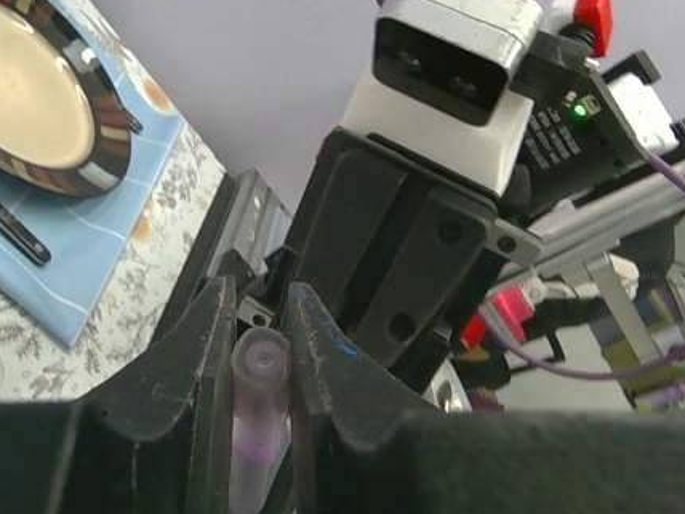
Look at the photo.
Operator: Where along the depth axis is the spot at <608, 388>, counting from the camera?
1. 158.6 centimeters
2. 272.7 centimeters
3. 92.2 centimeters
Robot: 2
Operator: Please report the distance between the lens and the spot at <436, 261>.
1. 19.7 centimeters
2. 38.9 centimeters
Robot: 1
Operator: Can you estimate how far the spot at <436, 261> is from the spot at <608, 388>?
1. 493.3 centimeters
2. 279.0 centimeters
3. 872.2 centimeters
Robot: 2
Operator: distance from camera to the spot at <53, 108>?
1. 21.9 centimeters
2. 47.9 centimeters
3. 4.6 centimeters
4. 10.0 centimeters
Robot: 2
